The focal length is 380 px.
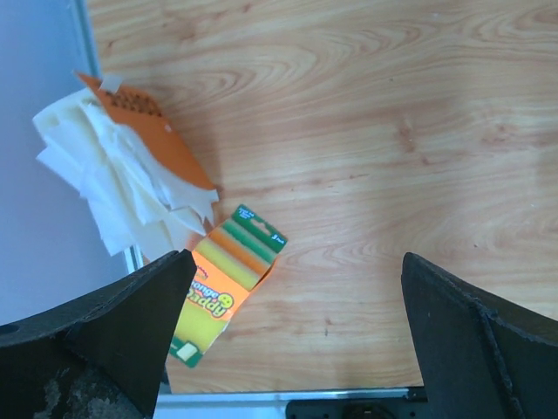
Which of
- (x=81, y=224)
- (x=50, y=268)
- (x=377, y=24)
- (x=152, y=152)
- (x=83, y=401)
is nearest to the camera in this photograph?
(x=83, y=401)

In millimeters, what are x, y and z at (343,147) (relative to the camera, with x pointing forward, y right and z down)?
(394, 68, -65)

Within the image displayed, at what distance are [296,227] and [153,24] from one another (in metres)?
0.267

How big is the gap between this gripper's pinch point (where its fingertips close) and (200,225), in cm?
24.3

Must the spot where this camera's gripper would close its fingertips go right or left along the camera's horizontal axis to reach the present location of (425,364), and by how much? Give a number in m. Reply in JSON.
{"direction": "right", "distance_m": 0.041}

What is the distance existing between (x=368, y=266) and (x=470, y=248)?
108 mm

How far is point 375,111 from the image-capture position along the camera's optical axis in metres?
0.381

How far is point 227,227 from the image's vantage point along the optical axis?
1.356 feet

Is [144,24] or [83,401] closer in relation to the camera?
[83,401]

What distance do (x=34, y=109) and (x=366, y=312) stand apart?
419mm

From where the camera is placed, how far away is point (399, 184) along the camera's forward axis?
38.9 centimetres

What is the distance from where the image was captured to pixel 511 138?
35.9 centimetres

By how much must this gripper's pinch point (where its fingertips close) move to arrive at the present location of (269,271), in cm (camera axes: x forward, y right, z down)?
(26.6, -1.5, 5.0)

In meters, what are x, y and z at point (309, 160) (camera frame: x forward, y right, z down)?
(0.404, 0.033, -0.053)

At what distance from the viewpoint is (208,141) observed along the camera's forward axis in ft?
1.385

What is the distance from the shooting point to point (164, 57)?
414mm

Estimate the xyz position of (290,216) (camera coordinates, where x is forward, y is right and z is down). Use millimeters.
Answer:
(419, 14, 8)

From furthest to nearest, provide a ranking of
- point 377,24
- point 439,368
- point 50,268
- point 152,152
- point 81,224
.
point 81,224
point 50,268
point 377,24
point 152,152
point 439,368

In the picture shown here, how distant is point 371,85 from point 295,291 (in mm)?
239

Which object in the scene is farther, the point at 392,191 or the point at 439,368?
the point at 392,191

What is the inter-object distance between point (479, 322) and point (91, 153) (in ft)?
1.022

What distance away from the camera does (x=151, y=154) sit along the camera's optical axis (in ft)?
1.102

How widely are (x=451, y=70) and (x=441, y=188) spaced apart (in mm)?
117

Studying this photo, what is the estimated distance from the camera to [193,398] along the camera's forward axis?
49.1 cm

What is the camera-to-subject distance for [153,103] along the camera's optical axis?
16.28 inches

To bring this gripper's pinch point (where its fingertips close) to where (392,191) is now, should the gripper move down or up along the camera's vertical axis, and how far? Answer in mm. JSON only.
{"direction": "up", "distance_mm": 38}

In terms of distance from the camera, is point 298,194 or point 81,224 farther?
point 81,224
